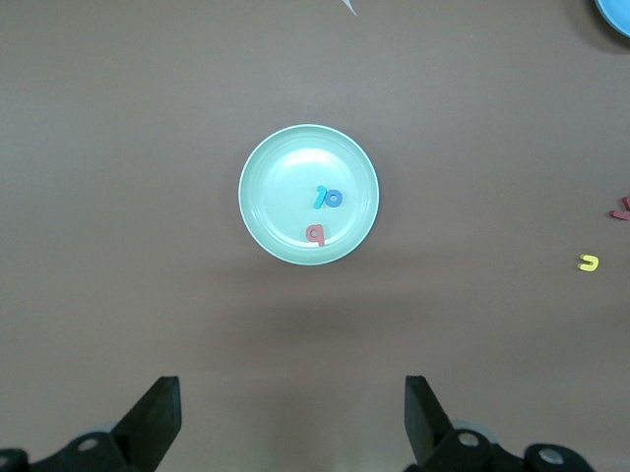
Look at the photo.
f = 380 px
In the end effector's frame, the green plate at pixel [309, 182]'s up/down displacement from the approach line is 11 centimeters up.
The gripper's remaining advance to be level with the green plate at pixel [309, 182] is 40 centimeters.
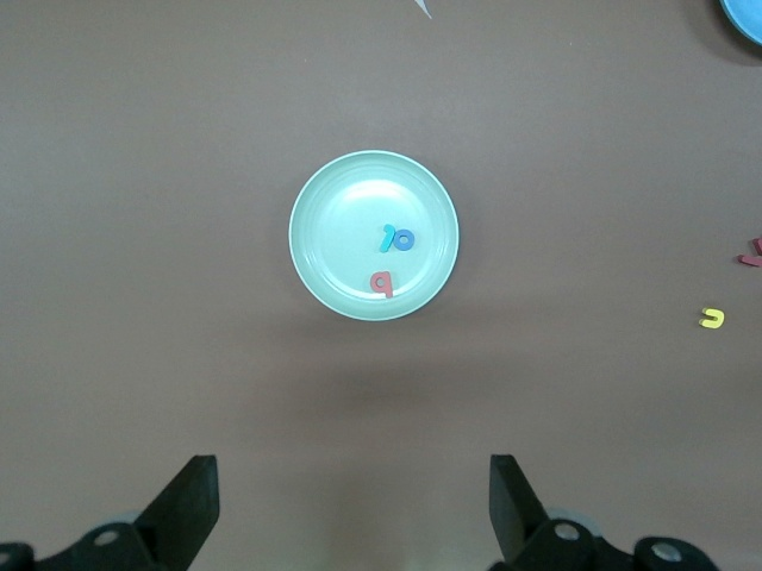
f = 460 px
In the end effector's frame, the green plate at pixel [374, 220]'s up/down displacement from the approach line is 11 centimeters up.
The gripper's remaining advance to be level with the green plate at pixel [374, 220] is 40 centimeters.
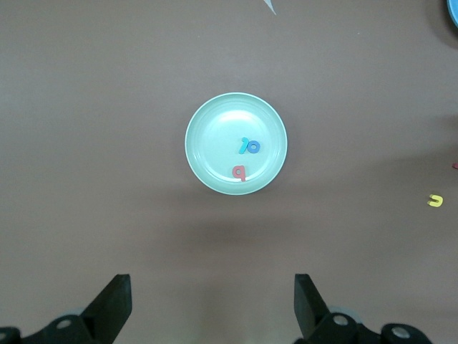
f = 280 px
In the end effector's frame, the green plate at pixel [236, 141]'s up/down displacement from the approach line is 9 centimeters up.
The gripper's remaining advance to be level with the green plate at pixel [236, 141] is 40 centimeters.
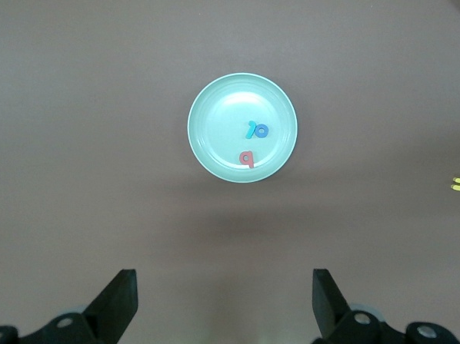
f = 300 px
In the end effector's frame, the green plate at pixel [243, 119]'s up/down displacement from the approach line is 11 centimeters up.
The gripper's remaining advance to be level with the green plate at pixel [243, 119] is 40 centimeters.
